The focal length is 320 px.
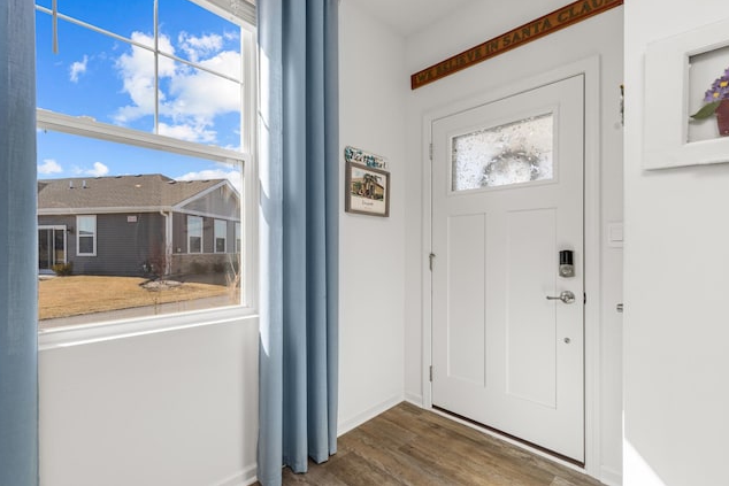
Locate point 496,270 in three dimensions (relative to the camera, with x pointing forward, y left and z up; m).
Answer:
(2.11, -0.86, -0.18)

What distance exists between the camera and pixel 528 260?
6.51 feet

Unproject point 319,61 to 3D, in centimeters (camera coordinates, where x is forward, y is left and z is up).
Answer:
(178, 25, 100)

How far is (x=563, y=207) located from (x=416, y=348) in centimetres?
143

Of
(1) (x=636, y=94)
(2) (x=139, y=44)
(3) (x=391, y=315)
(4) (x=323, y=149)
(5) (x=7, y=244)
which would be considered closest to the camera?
(5) (x=7, y=244)

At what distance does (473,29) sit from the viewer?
220 centimetres

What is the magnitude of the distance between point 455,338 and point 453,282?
1.31 ft

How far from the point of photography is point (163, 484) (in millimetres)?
1396

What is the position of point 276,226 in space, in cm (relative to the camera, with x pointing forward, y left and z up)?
(162, 44, 8)

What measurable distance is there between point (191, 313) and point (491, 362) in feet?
5.93

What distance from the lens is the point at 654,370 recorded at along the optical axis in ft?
3.65

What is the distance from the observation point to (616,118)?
1.68m

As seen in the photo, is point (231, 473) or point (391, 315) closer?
point (231, 473)

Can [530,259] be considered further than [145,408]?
Yes

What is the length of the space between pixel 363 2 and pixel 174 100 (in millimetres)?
1497

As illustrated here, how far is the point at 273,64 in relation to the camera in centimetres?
161

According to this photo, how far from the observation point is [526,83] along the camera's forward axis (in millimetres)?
1972

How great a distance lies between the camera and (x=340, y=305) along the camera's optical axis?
2138mm

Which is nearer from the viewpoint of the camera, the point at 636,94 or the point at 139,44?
the point at 636,94

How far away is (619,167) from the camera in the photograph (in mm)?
1667

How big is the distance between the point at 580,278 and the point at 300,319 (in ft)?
5.08

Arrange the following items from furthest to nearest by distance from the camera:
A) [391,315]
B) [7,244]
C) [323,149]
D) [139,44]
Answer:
[391,315] > [323,149] > [139,44] > [7,244]

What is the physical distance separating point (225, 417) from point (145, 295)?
0.70 metres
